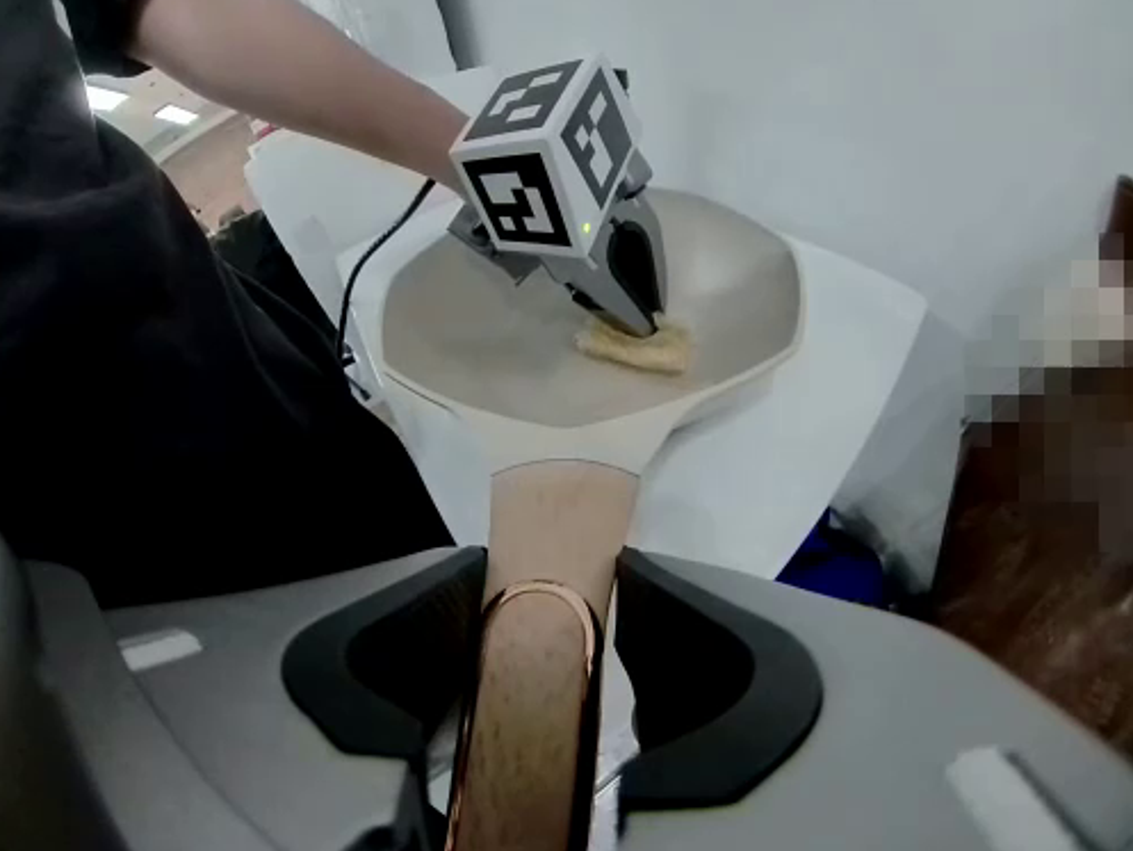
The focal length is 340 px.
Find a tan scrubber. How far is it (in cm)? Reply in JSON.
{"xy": [669, 350], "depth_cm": 25.6}
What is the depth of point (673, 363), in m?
0.25
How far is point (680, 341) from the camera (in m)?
0.26
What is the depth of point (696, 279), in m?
0.27
